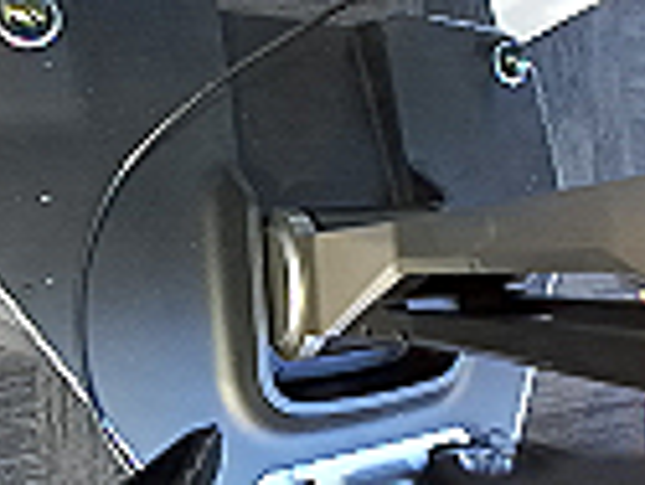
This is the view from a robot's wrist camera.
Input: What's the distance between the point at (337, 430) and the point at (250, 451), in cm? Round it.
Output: 8 cm
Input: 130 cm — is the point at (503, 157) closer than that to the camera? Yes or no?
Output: yes
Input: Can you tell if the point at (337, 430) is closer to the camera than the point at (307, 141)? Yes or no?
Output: yes
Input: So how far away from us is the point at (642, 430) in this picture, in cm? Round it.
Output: 110 cm
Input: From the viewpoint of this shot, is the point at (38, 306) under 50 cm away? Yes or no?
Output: yes
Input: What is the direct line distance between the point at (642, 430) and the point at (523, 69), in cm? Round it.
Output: 94 cm
